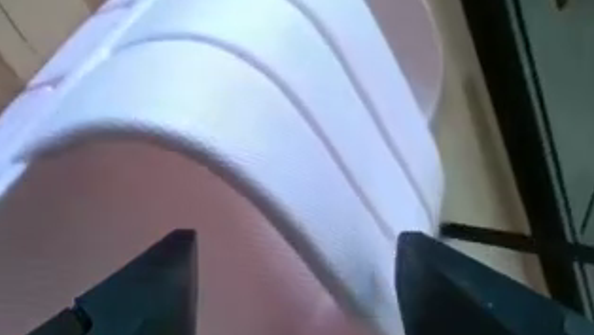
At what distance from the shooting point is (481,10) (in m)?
0.283

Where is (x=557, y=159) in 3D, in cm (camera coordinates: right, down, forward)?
(13.7, -0.4, 33.8)

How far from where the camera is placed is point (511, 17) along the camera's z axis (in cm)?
27.9

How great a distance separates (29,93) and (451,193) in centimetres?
21.0

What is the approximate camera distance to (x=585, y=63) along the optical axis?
10.303 feet

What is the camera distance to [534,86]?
12.03 inches

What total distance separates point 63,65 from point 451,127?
198mm

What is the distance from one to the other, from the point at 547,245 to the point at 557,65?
9.652 ft

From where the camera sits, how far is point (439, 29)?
26.7cm

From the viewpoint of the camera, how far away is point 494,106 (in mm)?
316

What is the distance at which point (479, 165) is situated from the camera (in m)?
0.311

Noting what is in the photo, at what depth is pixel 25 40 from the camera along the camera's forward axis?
0.411ft

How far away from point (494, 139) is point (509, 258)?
0.070m

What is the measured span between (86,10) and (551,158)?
0.268 meters

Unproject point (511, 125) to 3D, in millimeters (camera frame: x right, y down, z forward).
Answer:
(108, -22, 322)

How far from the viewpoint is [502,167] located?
0.332 meters

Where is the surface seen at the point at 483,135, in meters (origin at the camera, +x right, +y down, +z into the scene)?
(0.091, -0.016, 0.311)
